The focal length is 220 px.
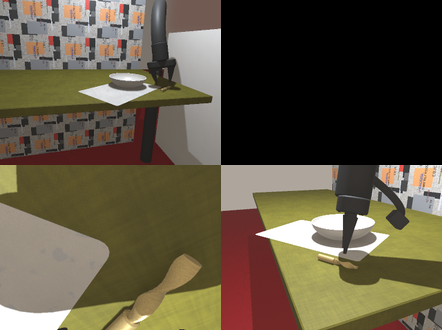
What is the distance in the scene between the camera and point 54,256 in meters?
0.095

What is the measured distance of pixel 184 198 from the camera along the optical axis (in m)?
0.086

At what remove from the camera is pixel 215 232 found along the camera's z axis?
0.099m

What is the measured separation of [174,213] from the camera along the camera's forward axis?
0.294 ft

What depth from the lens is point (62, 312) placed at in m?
0.120
